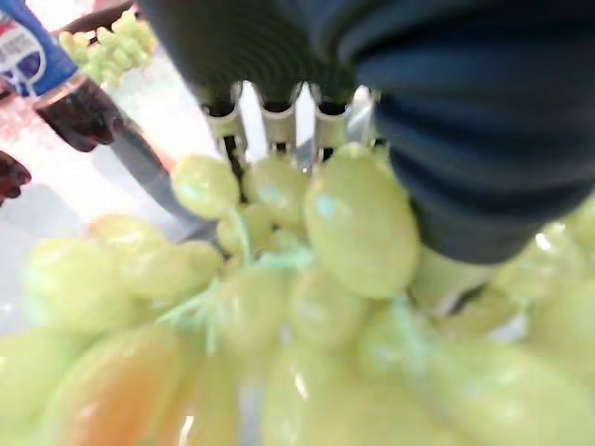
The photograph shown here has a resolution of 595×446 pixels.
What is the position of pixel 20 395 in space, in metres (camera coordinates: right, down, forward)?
(-0.070, 0.038, 0.070)

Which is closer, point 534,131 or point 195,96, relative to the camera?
point 534,131

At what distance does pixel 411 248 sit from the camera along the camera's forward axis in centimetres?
7.3

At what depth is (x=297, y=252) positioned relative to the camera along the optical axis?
0.10 meters

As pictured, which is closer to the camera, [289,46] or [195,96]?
[289,46]

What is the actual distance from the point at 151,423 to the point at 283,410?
3.2 cm

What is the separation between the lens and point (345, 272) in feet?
0.25

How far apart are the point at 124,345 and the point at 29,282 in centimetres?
3.5

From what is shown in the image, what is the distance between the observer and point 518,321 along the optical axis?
0.09 metres

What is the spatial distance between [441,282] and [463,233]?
0.02 m

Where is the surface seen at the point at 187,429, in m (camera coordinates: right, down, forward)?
(-0.031, 0.049, 0.076)

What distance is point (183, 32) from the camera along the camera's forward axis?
0.214ft

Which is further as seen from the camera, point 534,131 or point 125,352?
point 125,352

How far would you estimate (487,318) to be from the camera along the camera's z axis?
0.09 metres

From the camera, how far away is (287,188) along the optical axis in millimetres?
111

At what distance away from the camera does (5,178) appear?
270mm

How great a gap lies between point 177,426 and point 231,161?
9.2 centimetres
